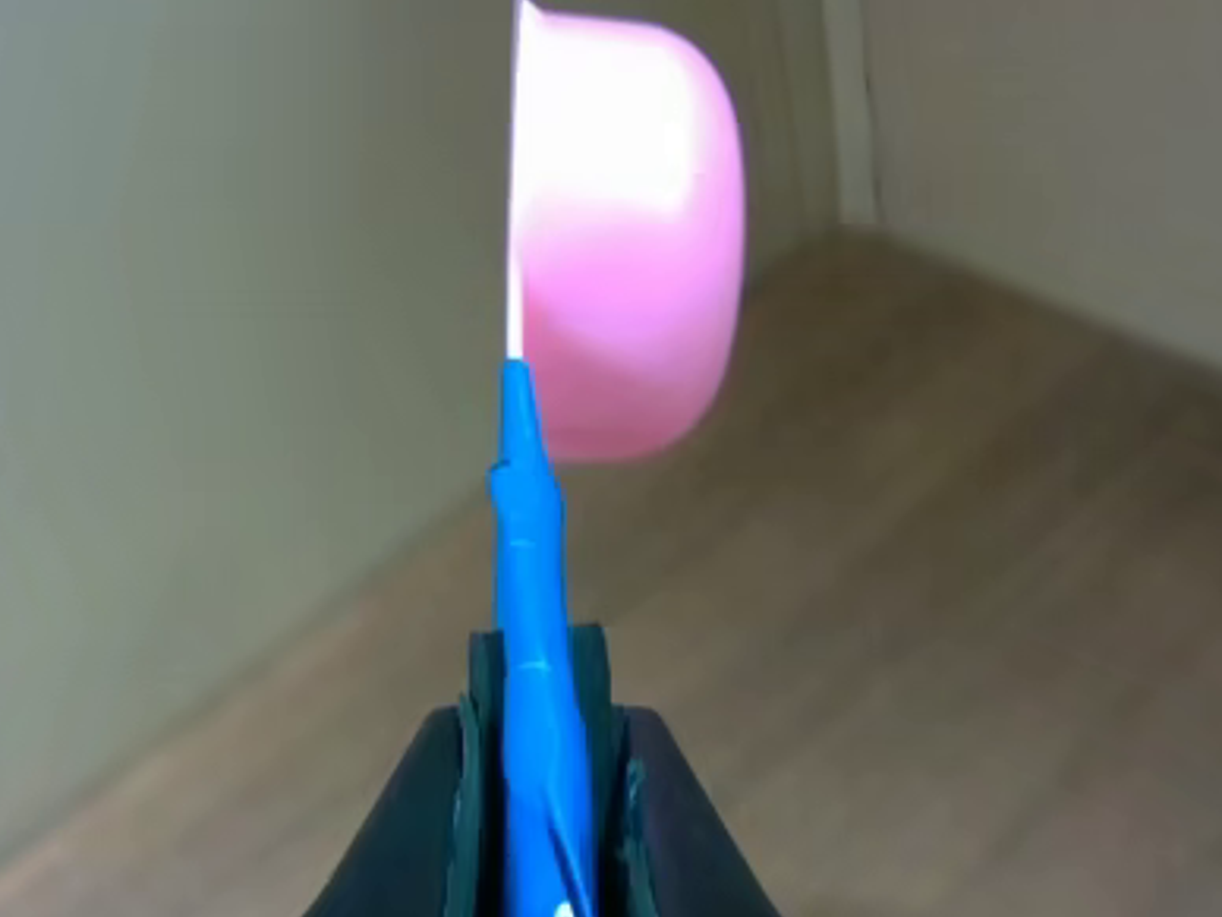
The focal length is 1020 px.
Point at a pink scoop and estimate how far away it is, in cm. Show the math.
Pixel: (628, 149)
Endpoints: (626, 23), (626, 458)
Span in pixels = 458 - 23 = 435 px
Physical span ≈ 6.0 cm
Depth = focal length × physical span / span in pixels = 1020 × 6.0 / 435 = 14.1 cm
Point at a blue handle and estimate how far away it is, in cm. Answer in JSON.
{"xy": [549, 830], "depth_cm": 7.1}
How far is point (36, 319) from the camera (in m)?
0.443
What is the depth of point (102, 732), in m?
0.555
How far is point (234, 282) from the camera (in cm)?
49.1
